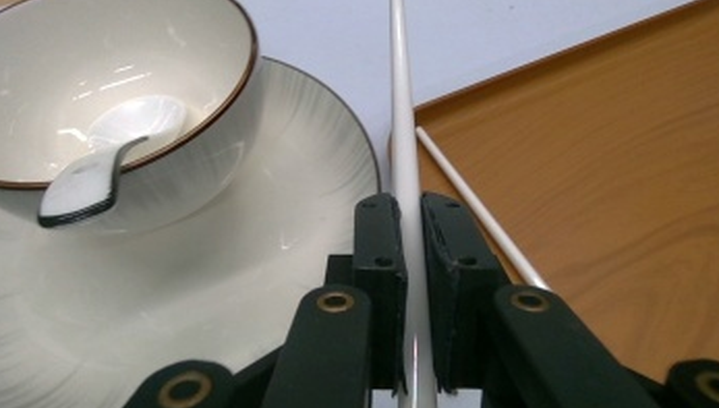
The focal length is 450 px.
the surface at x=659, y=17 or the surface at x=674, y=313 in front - the surface at x=674, y=313
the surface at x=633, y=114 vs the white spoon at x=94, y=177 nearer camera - the white spoon at x=94, y=177
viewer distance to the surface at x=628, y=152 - 22cm
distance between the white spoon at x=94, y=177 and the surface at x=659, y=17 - 32cm
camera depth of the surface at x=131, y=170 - 13cm
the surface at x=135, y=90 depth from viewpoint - 20cm
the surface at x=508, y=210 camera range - 20cm
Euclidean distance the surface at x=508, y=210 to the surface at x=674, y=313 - 8cm
